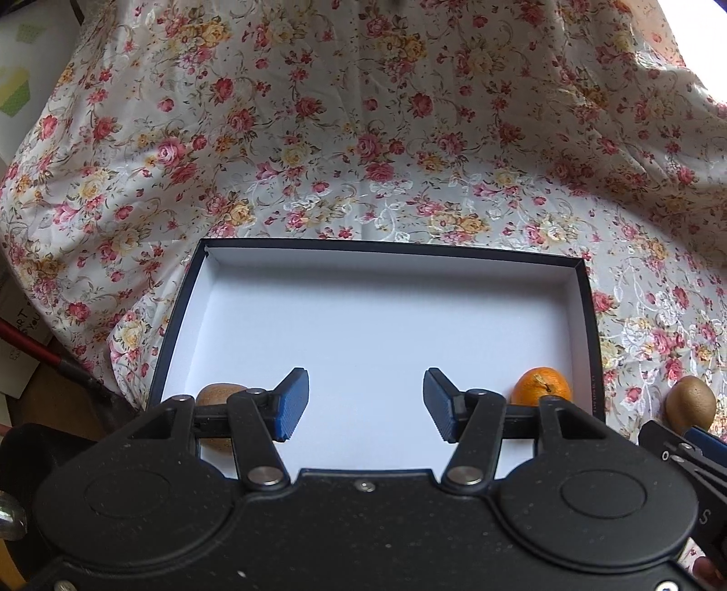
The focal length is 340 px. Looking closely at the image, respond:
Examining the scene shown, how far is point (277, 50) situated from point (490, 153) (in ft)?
0.82

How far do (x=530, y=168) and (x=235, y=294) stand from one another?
0.33 metres

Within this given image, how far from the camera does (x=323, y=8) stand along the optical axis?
0.766ft

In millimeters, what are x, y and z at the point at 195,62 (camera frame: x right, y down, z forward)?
(-144, -196, 208)

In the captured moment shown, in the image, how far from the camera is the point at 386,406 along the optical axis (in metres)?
0.23

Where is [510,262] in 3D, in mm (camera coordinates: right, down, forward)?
(107, -25, 239)

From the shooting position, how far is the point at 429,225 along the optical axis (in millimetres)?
306

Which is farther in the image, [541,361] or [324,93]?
[324,93]

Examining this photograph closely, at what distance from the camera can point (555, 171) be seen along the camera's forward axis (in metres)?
0.33

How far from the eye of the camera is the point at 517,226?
298 mm

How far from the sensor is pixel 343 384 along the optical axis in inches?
9.35

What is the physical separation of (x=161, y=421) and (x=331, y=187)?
30.4 cm

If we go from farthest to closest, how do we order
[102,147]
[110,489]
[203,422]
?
1. [102,147]
2. [203,422]
3. [110,489]

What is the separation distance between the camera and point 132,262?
0.27 meters

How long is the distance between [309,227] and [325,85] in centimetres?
14.8

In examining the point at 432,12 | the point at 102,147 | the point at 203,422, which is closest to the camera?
the point at 203,422

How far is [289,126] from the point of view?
0.31 metres

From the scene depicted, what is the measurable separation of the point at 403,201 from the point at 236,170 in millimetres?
179

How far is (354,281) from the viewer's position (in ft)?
0.90

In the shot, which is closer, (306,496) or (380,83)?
(306,496)

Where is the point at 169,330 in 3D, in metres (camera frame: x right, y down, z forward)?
(-0.153, 0.026, 0.229)

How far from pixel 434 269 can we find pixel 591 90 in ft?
0.87
